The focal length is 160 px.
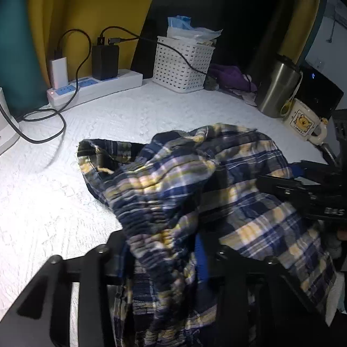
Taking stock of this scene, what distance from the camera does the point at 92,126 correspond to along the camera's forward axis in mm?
192

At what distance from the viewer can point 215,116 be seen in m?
0.275

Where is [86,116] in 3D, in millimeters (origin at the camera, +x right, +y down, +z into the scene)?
(-124, -83, 203)

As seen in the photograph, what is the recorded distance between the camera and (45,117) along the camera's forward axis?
0.183 metres

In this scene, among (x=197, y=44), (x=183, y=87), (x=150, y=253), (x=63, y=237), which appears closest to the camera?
(x=150, y=253)

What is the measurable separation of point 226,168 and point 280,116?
1.199 ft

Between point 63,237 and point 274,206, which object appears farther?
point 274,206

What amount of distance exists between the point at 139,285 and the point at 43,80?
1.015 ft

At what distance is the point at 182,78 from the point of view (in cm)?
28.5

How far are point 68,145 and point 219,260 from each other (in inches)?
7.41

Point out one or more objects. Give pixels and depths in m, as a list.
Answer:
- pants (192,187): 0.089 m

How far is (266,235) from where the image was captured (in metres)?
0.119

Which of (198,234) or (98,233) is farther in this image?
(98,233)

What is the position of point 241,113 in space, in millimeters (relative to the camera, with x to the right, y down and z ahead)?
(144, -127, 312)

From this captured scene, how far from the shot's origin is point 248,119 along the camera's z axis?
11.93 inches

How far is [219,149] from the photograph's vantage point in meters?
0.144

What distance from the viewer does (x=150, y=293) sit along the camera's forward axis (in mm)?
72

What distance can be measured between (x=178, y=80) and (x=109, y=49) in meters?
0.149
